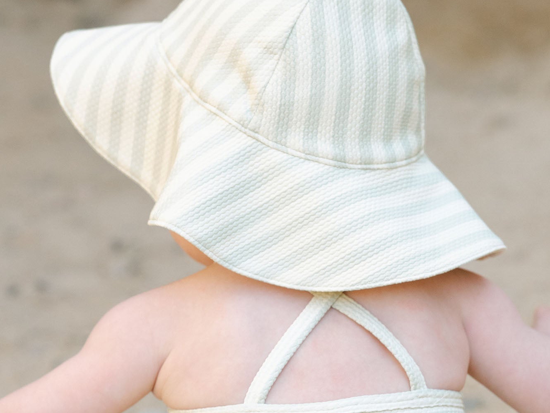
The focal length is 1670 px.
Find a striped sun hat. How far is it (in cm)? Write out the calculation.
Location: (278, 123)
Opposite edges: (77, 30), (497, 250)
Size in the image = √((497 - 77)² + (250 - 30)²) = 474 px
Actual size ≈ 28.0 cm
Depth = focal length · actual size / size in the image = 1670 · 28.0 / 474 = 98.6 cm
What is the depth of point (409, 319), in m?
1.012
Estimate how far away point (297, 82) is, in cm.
97.4
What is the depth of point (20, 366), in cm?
158.8
